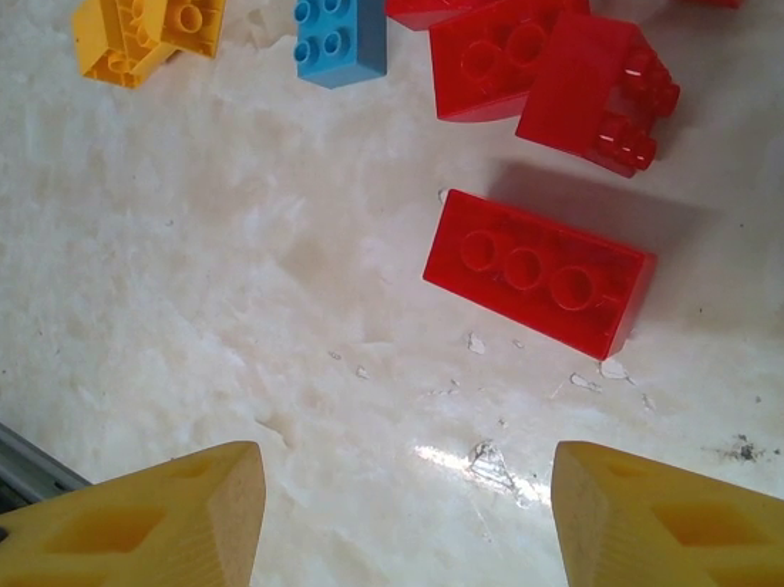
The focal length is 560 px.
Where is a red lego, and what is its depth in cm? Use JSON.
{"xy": [564, 280], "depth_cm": 16.1}
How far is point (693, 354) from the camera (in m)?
0.161
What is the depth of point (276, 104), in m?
0.261
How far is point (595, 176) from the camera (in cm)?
17.7
